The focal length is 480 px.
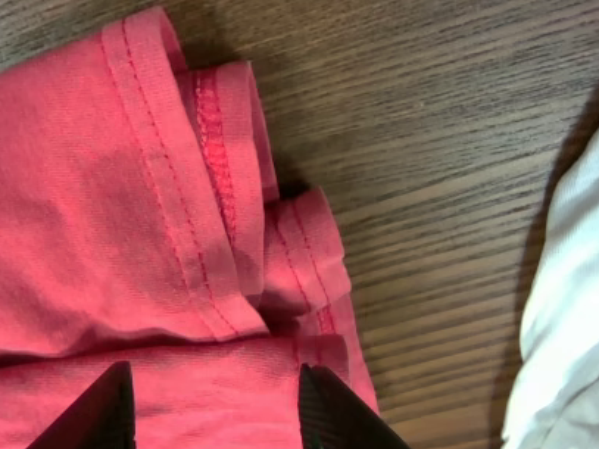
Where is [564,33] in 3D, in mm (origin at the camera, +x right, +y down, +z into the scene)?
(68, -50, 133)

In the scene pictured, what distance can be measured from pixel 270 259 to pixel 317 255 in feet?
0.042

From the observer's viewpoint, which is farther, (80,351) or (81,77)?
(80,351)

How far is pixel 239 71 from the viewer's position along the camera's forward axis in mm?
113

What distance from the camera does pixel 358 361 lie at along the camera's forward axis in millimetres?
179

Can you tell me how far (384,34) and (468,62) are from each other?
0.080 ft

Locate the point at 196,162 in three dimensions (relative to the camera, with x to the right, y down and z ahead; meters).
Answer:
(-0.026, -0.015, 0.116)

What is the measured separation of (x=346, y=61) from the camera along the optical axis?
0.129 m

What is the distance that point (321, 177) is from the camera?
146mm

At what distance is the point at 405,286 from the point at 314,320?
0.037 meters

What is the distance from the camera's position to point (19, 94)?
0.348 ft

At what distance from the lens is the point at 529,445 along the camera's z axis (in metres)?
0.217

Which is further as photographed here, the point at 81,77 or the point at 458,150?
the point at 458,150

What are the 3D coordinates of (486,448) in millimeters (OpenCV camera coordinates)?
(80, 98, 224)

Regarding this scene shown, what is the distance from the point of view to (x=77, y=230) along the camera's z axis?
0.121 metres

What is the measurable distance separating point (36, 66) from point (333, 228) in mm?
86

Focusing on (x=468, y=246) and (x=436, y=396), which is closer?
(x=468, y=246)

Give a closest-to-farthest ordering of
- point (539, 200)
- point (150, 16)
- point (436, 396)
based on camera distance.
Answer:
point (150, 16), point (539, 200), point (436, 396)

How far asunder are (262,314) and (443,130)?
7.5 centimetres

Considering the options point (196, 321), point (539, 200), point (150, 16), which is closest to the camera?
point (150, 16)

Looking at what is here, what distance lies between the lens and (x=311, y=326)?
154mm

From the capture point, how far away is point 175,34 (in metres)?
0.119
